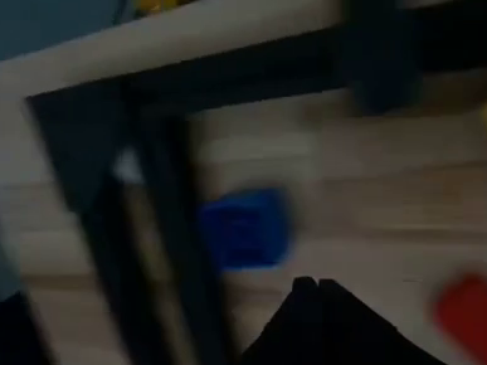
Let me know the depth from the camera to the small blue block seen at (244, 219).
0.177 metres
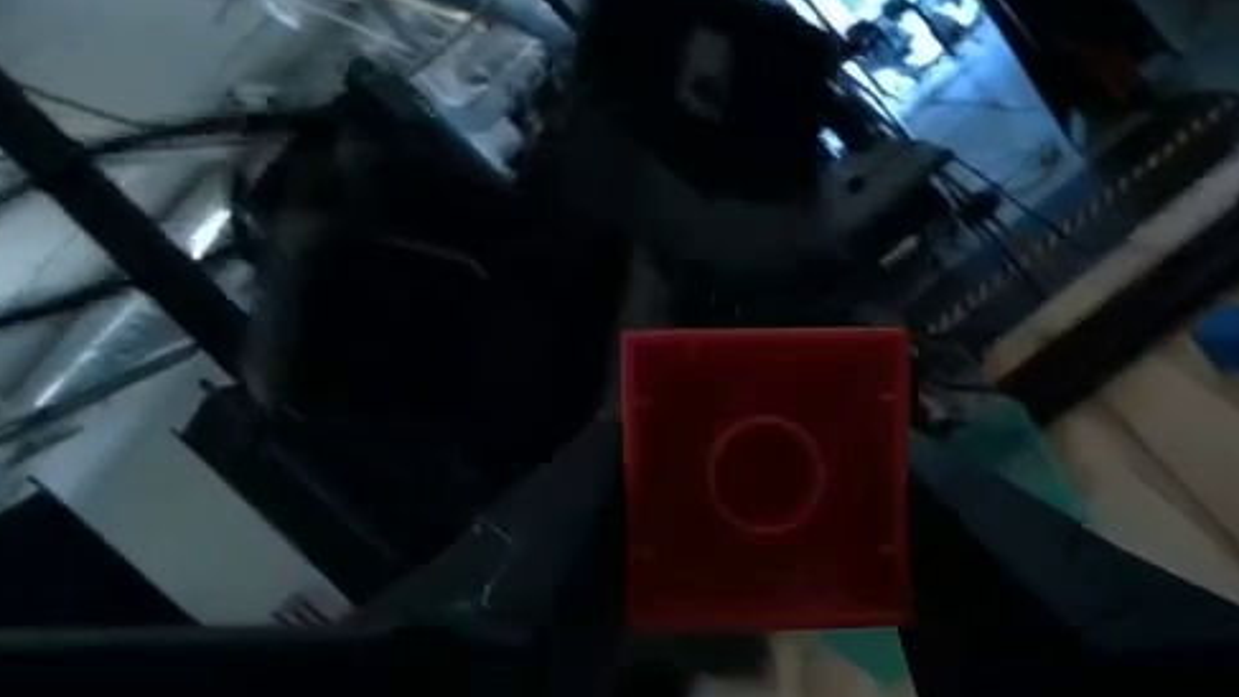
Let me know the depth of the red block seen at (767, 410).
0.088 metres
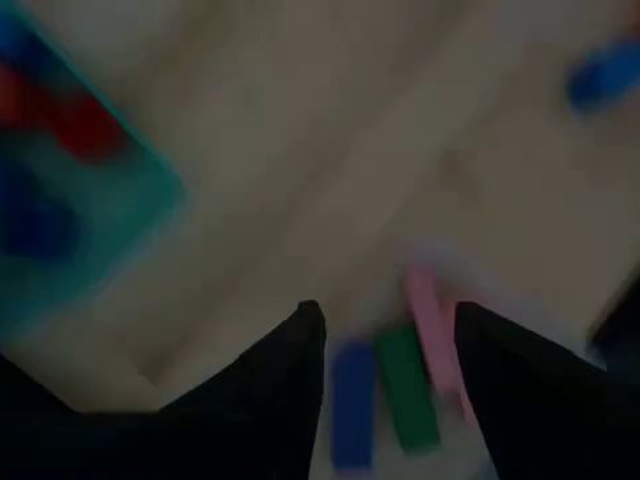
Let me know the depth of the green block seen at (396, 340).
0.263 metres
